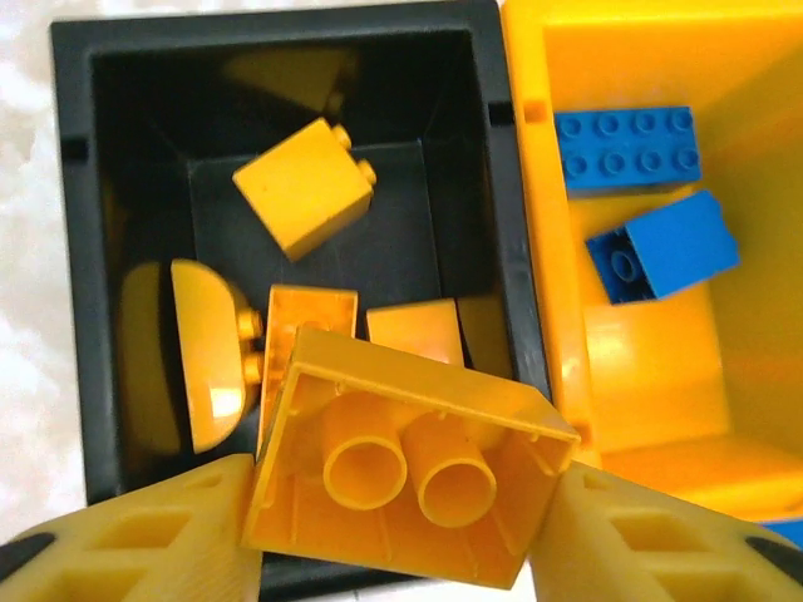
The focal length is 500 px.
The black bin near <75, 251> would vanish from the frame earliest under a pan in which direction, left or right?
right
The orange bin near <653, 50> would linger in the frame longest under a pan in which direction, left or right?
right
